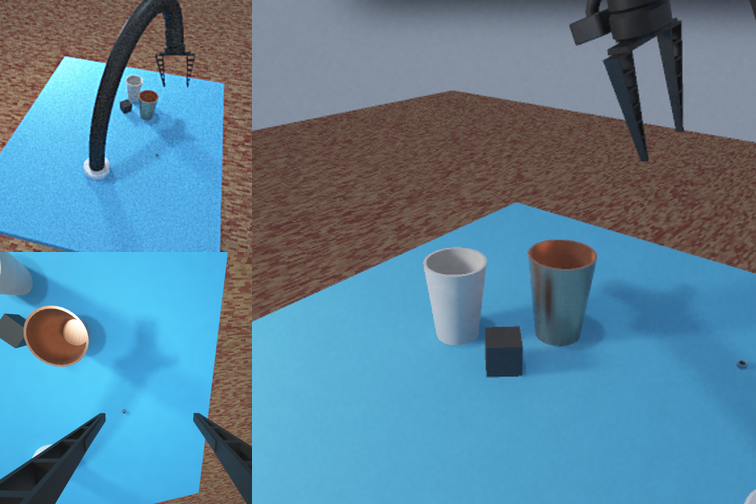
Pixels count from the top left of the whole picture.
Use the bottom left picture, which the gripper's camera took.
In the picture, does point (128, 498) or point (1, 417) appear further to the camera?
point (128, 498)

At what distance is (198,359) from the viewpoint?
1.125ft

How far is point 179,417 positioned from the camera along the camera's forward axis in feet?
1.306

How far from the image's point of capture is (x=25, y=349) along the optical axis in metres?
0.312

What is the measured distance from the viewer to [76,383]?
343mm

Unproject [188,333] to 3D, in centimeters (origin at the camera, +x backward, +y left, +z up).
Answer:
(-32.0, -13.9, 9.9)

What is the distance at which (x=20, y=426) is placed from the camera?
0.370 metres

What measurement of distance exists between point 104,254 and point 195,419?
30.3 centimetres

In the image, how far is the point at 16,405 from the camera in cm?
35.1

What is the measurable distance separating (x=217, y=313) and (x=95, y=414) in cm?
36.3

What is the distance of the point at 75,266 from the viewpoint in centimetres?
26.9

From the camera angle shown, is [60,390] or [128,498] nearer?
[60,390]

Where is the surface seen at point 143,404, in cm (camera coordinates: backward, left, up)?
(-37.5, -4.5, -6.7)

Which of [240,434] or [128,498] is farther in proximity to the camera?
[240,434]

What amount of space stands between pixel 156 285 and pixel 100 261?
10.7 cm

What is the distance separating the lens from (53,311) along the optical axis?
0.692ft

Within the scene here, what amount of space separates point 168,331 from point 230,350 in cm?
129.2
